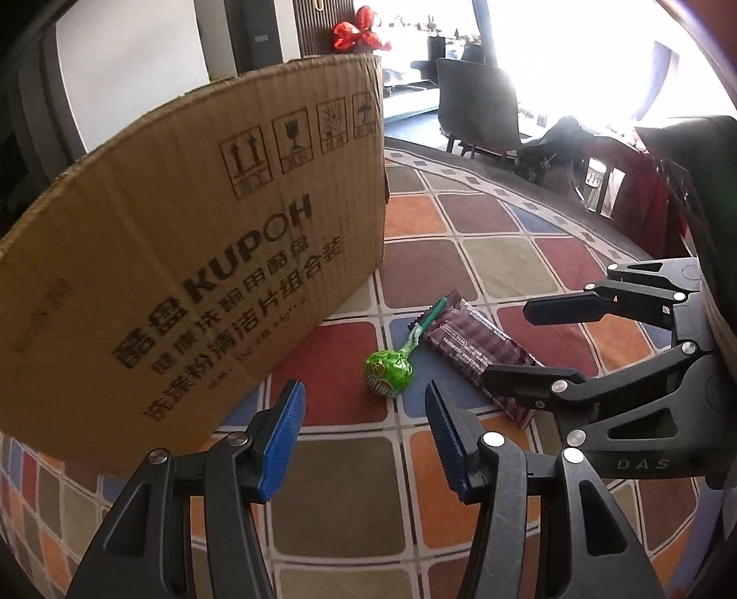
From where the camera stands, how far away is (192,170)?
0.07 m

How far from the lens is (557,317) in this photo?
14.0 centimetres

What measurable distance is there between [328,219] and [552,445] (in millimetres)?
177

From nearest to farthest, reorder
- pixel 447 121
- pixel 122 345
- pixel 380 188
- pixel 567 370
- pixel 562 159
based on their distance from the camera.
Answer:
1. pixel 122 345
2. pixel 567 370
3. pixel 380 188
4. pixel 562 159
5. pixel 447 121

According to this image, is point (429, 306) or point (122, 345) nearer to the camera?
point (122, 345)

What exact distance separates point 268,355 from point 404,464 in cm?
9.5

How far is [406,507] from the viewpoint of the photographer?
117 mm

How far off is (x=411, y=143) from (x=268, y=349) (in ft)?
1.19

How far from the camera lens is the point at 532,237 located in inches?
9.01

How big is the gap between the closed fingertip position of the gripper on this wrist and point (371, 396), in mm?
28

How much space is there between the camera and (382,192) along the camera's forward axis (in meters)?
0.16

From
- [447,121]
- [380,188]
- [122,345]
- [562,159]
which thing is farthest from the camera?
[447,121]

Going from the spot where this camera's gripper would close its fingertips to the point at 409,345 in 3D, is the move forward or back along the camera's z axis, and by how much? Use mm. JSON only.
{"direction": "forward", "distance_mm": 29}

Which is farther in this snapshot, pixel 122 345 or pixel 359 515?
pixel 359 515

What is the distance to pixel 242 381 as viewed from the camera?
143 mm

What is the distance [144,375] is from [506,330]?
203mm

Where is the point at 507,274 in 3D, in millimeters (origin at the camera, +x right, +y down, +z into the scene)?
(113, -31, 203)

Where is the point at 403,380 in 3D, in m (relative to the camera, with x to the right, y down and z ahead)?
(0.019, 0.034, 0.139)

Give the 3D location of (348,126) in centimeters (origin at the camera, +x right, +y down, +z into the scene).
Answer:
(-0.8, -8.3, 10.6)

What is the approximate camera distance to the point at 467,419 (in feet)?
0.28

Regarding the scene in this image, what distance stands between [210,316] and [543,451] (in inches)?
7.21

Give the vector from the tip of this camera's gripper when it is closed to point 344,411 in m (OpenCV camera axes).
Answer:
(-0.011, 0.020, 0.021)

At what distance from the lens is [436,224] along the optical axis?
24.3 centimetres

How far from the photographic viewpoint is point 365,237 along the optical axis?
170mm

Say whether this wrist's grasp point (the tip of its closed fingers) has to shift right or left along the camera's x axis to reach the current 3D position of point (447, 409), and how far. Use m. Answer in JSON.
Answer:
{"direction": "right", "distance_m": 0.028}
